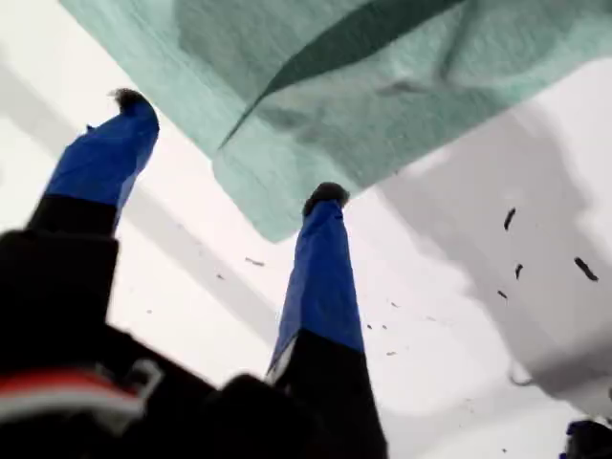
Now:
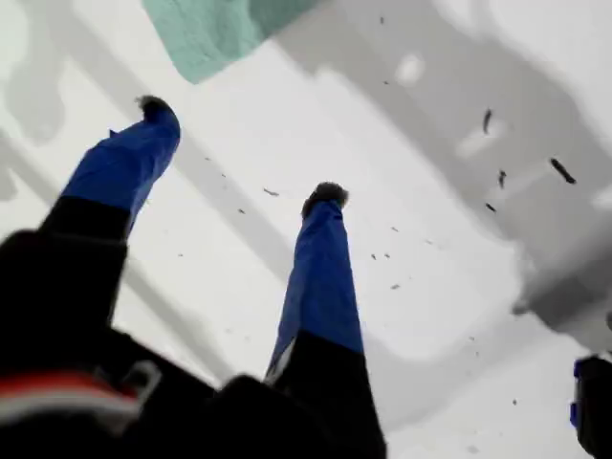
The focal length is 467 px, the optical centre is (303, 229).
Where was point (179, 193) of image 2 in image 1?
[147, 255]
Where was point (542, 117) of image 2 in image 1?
[570, 220]
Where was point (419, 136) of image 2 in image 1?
[430, 225]
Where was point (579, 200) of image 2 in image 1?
[598, 295]
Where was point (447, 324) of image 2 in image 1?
[443, 387]
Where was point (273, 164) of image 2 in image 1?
[261, 237]
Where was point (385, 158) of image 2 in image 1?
[391, 242]
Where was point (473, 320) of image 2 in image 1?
[471, 385]
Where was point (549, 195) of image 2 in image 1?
[566, 289]
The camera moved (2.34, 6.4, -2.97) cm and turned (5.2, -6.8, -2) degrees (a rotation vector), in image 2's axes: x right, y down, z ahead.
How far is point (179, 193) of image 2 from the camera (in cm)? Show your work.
In image 1: (147, 255)
Lens distortion: small
With the camera's turn undone = (147, 255) rotated by (-5.2, 6.8, 2) degrees = (204, 292)
Disparity in y = 292 - 193 = 99 px
Pixels from centre = 292 - 229 = 63 px
Depth = (focal length × move down - pixels from centre × move ahead) / disparity = (467 × 6.4 - 63 × (-2.97)) / 99 = (2988.8 - (-187.11)) / 99 = 3175.91 / 99 = 32.1 cm
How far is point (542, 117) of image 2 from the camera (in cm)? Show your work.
In image 1: (570, 220)
Lens distortion: small
With the camera's turn undone = (570, 220) rotated by (-5.2, 6.8, 2) degrees = (650, 275)
Disparity in y = 275 - 117 = 158 px
Pixels from centre = 275 - 229 = 46 px
Depth = (focal length × move down - pixels from centre × move ahead) / disparity = (467 × 6.4 - 46 × (-2.97)) / 158 = (2988.8 - (-136.62)) / 158 = 3125.42 / 158 = 19.8 cm
